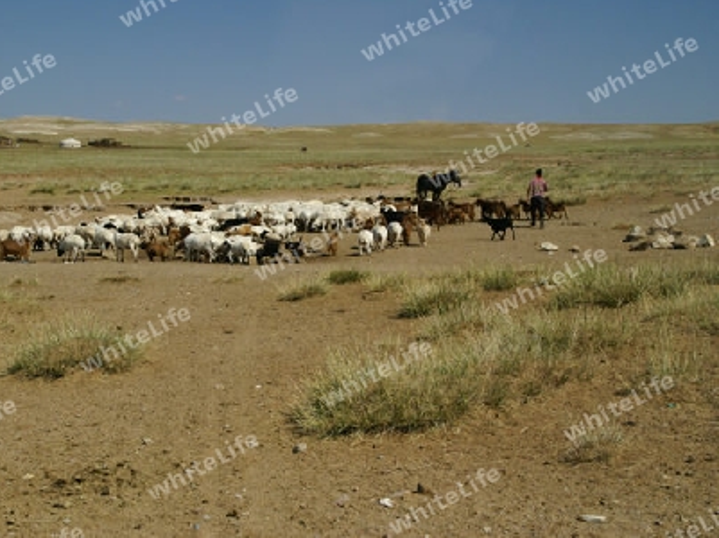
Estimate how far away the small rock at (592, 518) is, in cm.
477.9
